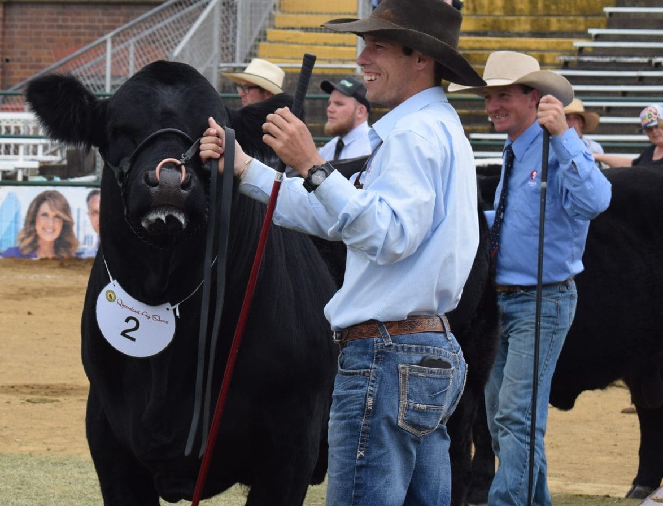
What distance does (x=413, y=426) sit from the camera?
273 inches

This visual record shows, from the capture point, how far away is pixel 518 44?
38247 millimetres

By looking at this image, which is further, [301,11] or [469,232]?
[301,11]

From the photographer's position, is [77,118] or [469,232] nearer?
[469,232]

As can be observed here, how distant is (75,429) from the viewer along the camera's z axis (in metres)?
17.1

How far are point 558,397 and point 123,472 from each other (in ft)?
18.0

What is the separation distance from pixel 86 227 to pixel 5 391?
11.9 metres

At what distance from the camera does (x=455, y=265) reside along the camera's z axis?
7.03 metres

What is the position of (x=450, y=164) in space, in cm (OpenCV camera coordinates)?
(32, -23, 705)

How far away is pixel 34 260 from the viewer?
3092 centimetres

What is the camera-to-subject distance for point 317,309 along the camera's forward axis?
917 centimetres

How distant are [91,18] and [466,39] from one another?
9.16 m

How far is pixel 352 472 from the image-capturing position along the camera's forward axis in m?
6.97

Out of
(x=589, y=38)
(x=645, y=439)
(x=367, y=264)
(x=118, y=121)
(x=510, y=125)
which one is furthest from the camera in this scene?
(x=589, y=38)

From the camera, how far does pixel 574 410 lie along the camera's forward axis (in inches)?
775

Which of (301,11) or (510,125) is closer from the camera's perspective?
(510,125)

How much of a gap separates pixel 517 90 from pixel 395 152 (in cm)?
469

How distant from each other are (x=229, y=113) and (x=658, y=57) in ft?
96.6

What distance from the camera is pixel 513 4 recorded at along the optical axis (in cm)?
4000

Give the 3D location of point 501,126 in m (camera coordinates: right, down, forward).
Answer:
(0.73, -0.55, 11.49)

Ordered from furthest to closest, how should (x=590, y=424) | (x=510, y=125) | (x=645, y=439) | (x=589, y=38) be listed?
(x=589, y=38) → (x=590, y=424) → (x=645, y=439) → (x=510, y=125)

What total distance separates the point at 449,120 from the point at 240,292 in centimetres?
172

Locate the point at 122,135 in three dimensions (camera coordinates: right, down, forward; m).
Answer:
(-0.66, -0.37, 8.38)
